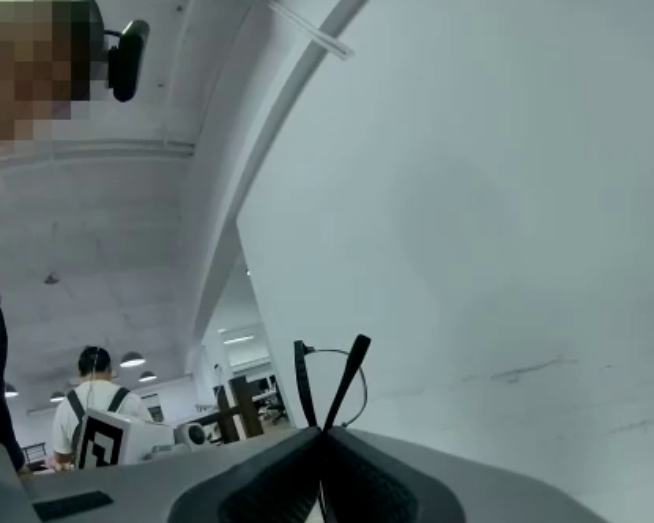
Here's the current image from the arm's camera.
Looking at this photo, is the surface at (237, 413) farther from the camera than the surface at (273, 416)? No.
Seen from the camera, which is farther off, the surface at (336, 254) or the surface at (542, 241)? surface at (336, 254)
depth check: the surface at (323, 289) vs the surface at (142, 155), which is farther surface at (142, 155)
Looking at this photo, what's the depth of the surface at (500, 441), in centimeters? 33
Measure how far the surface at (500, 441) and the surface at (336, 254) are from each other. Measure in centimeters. 64
